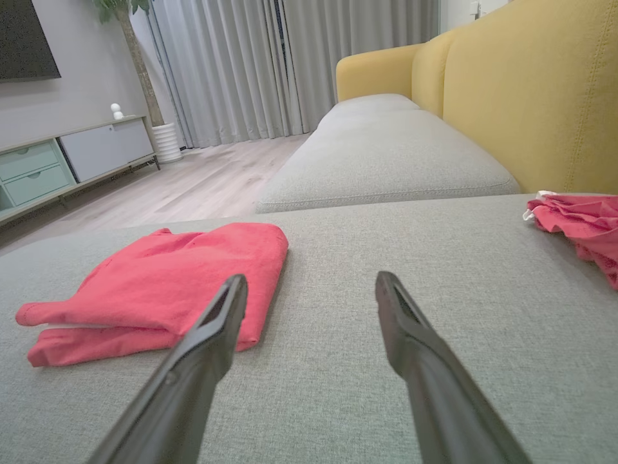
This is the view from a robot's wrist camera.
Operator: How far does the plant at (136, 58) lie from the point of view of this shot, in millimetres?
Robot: 2937 millimetres
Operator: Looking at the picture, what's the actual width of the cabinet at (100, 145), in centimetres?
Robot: 31.5 centimetres
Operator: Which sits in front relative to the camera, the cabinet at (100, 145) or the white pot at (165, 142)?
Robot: the cabinet
